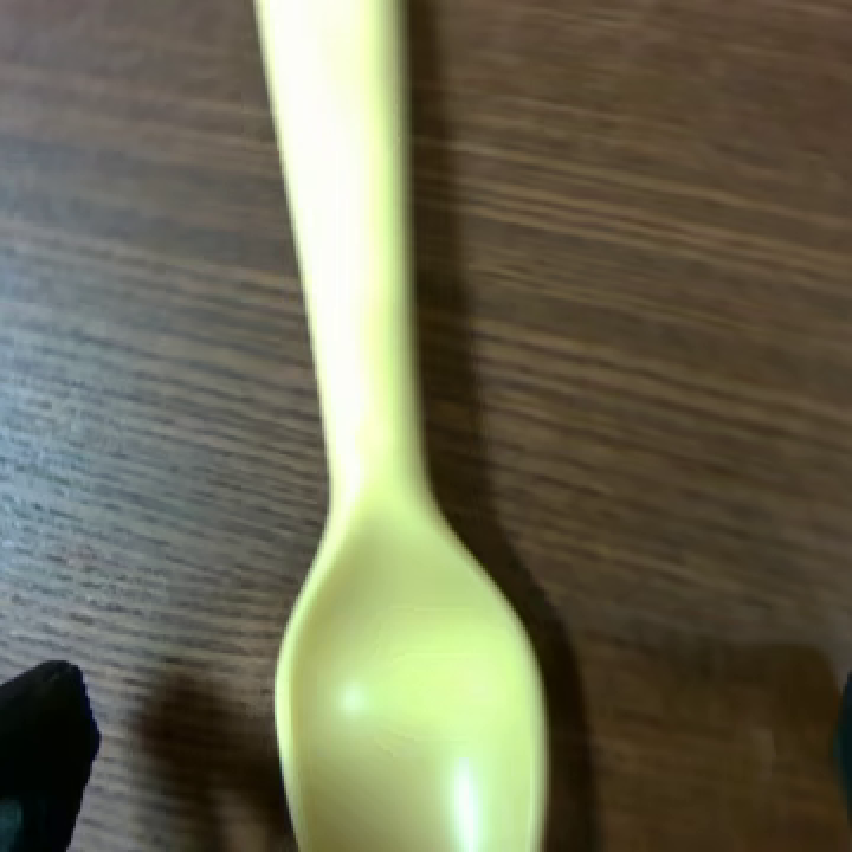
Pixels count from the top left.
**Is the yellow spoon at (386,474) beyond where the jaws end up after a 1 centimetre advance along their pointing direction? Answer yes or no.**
yes

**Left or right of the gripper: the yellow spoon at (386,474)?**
left

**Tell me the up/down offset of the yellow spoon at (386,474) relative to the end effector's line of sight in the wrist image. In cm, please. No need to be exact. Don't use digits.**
two centimetres up

